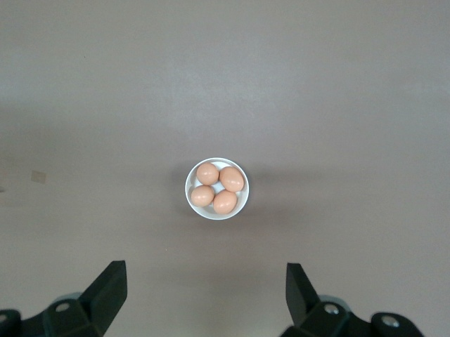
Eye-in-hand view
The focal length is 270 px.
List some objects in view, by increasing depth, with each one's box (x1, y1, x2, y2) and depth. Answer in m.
brown egg: [196, 163, 219, 185]; 0.498 m
brown egg: [219, 166, 244, 192]; 0.505 m
brown egg: [191, 185, 214, 207]; 0.506 m
brown egg: [213, 190, 237, 214]; 0.508 m
white bowl: [185, 158, 250, 220]; 0.523 m

